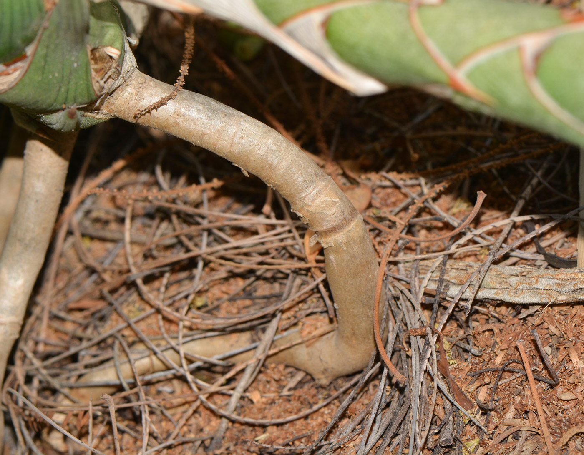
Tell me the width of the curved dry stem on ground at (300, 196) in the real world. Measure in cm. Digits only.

2.0

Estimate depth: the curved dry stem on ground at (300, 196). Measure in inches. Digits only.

10.3

